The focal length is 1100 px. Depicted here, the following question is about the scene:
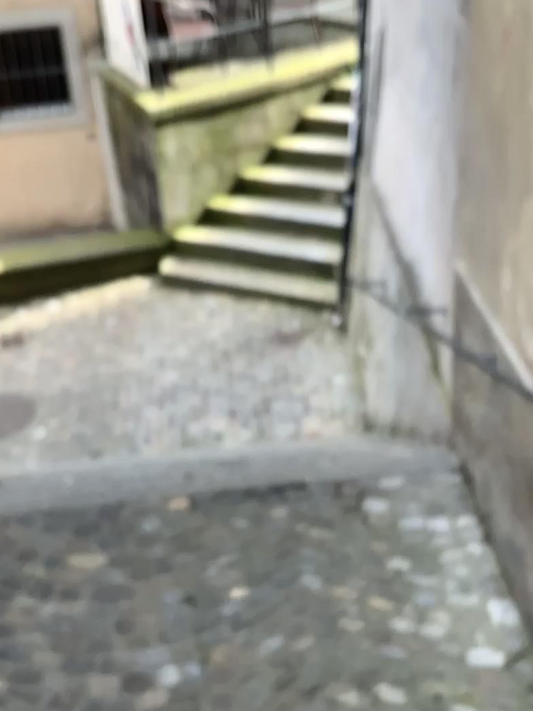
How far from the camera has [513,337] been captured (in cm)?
329

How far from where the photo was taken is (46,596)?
3.59m

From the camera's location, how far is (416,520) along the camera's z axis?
151 inches

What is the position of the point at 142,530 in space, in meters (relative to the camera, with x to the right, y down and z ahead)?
(-0.44, 0.62, 3.89)

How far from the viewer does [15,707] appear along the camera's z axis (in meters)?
3.13

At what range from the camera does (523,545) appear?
3.32 m

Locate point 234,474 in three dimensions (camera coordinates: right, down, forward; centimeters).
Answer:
(-12, 45, 417)

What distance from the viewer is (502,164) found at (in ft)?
10.6

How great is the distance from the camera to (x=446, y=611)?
11.1 ft

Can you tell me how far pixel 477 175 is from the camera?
3.60 m

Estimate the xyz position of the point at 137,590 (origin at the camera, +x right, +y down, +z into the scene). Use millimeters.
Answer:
(-421, 769, 3587)

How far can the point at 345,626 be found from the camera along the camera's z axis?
3.36 metres
